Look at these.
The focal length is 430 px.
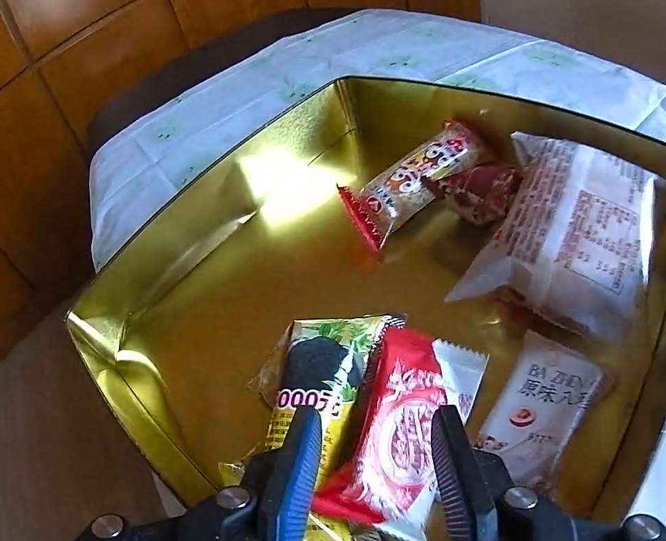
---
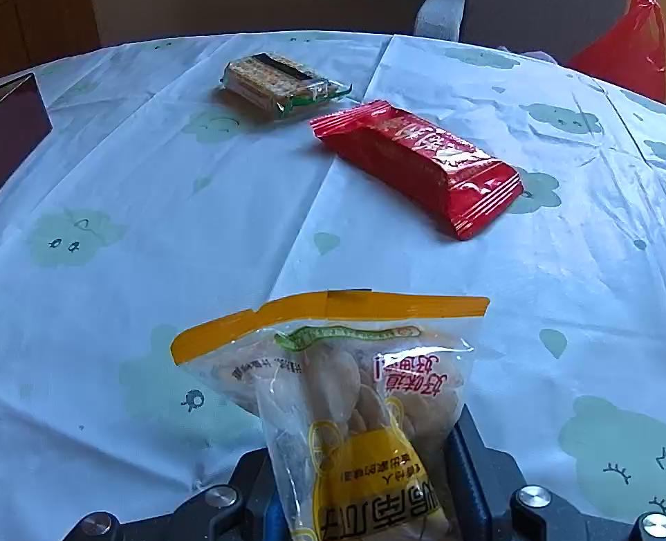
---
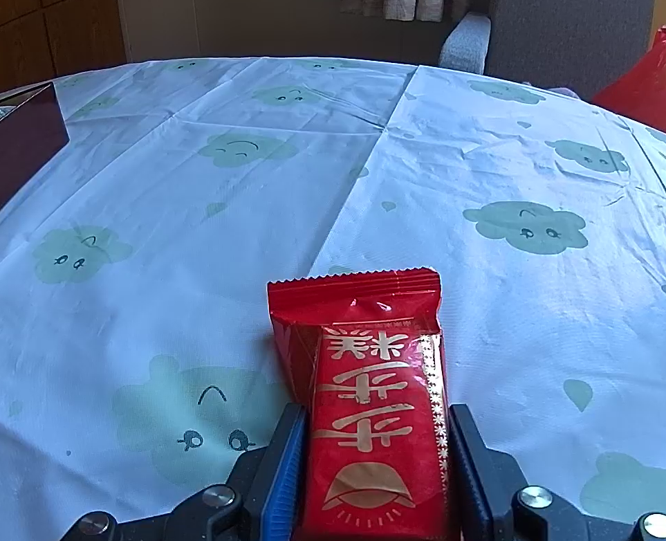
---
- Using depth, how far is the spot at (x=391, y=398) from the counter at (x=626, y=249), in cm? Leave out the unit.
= 16.5
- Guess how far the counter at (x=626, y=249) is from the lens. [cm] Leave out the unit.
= 18.5
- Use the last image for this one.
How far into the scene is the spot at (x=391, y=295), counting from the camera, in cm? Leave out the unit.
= 14.8
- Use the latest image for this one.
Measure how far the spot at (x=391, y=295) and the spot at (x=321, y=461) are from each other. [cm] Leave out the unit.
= 6.9
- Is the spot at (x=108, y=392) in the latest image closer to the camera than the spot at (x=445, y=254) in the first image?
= Yes.
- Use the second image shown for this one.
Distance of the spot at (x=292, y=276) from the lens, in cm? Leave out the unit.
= 16.9
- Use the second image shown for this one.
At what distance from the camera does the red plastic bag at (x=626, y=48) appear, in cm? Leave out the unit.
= 46.1
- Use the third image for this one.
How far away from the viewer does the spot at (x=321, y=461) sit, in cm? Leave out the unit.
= 9.6
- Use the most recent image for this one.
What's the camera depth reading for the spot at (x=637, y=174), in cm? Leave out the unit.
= 24.6
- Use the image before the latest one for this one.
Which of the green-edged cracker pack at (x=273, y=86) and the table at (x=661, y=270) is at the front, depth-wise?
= table
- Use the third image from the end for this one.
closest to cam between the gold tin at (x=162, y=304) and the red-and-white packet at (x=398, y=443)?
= red-and-white packet
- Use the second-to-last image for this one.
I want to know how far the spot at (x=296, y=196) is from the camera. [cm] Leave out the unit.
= 20.7
